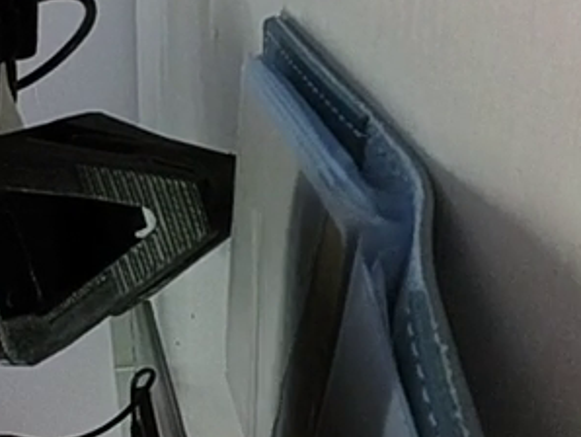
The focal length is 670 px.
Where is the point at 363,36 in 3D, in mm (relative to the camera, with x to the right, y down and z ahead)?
(12, -30, 109)

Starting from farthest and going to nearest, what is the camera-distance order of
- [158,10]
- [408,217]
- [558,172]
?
[158,10]
[408,217]
[558,172]

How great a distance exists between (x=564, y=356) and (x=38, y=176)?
5.34 inches

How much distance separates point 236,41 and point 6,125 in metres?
0.085

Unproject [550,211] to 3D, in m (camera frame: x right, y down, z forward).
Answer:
(0.028, -0.001, 0.069)

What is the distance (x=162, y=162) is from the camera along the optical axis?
0.578 ft

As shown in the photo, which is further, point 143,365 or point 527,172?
point 143,365

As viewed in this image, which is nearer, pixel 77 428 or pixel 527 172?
pixel 527 172

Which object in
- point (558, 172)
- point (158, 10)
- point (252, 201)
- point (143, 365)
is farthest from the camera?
point (143, 365)

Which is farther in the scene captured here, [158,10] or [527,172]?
[158,10]

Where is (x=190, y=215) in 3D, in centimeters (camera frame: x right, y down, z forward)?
(-2.4, -0.1, 15.8)

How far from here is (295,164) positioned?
0.367ft

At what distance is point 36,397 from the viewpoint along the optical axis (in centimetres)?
62.0

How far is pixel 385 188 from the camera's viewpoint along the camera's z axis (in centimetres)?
9.6

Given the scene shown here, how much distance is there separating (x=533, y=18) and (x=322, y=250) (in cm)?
4.8

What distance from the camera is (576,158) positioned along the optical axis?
0.210 ft

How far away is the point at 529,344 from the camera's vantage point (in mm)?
74

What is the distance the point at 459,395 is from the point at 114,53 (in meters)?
0.481

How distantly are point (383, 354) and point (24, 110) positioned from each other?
486 millimetres

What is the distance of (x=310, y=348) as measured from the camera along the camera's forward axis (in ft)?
0.360

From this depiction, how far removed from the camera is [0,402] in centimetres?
61.3

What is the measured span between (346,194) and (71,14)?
1.483 feet

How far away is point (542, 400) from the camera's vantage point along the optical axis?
7.2cm
